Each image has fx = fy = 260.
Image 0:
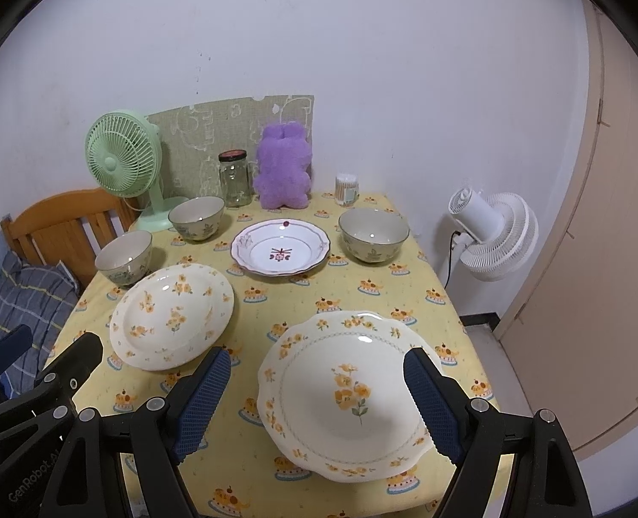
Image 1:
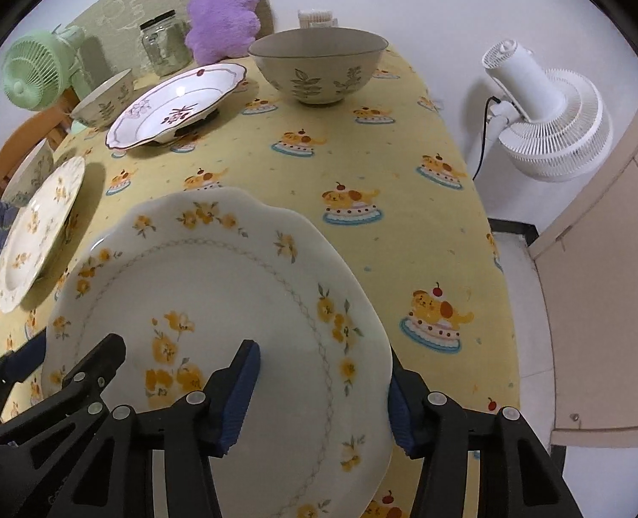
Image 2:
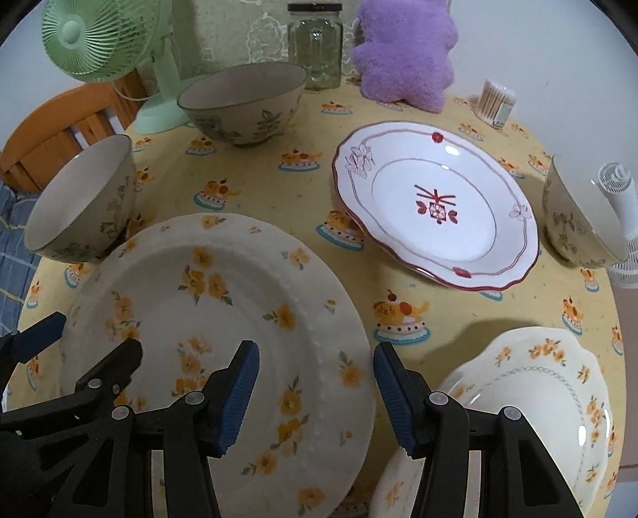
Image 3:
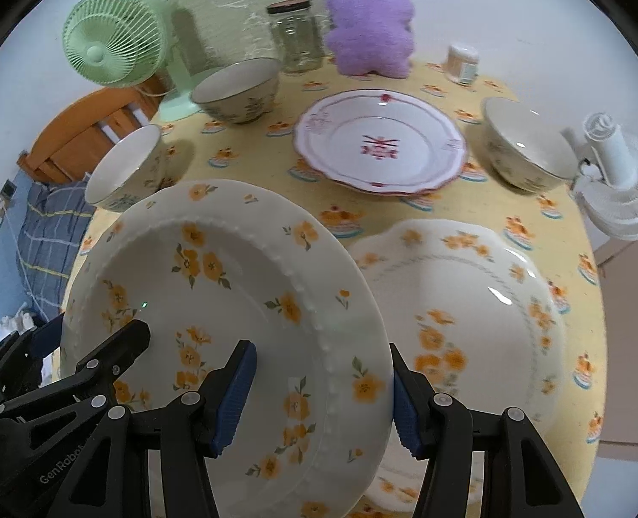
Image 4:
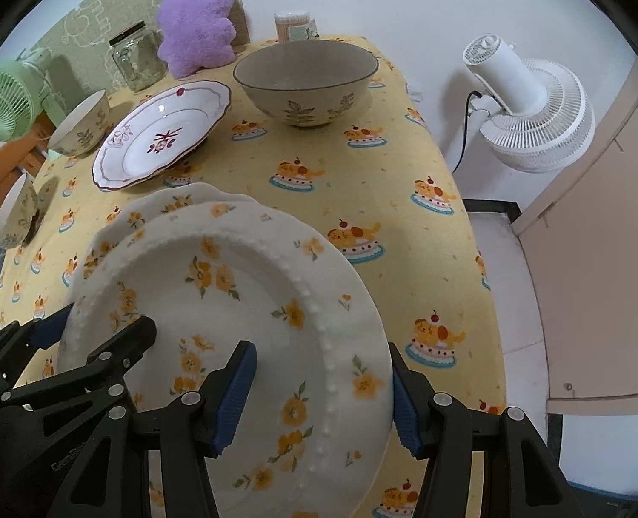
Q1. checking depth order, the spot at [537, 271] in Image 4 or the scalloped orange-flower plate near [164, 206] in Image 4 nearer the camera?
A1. The scalloped orange-flower plate near [164, 206] in Image 4

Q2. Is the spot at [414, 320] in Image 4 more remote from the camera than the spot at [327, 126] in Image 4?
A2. Nope

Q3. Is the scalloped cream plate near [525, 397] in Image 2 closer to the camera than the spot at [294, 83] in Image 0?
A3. Yep

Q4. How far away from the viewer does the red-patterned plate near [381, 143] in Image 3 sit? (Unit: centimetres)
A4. 26.4 centimeters

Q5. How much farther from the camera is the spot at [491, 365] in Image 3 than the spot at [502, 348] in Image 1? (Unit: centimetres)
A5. 3.9 centimeters

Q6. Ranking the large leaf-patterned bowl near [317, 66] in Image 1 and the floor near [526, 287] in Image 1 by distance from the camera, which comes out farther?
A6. The floor

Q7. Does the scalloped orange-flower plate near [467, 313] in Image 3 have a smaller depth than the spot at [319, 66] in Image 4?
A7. Yep

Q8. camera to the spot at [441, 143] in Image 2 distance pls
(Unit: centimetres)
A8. 21.7 centimeters

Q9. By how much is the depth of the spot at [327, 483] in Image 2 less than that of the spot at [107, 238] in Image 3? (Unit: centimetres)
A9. 4.1 centimeters

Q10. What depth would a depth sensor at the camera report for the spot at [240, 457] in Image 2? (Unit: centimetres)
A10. 10.6 centimeters

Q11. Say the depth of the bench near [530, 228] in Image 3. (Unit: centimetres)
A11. 20.8 centimeters

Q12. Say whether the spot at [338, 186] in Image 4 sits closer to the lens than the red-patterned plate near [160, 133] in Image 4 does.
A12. Yep

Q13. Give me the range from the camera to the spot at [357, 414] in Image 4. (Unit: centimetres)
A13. 8.3 centimeters

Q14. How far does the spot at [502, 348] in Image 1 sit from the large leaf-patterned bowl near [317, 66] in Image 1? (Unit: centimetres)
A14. 22.4 centimeters

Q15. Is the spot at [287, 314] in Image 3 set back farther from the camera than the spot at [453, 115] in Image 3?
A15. Nope

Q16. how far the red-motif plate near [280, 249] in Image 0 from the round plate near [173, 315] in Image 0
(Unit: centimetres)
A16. 22.9 centimeters

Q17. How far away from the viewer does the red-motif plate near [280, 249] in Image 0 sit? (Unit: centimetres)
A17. 49.0 centimeters

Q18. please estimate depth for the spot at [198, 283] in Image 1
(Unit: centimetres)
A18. 13.5 centimeters

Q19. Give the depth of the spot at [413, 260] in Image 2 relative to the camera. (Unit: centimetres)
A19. 14.0 centimeters

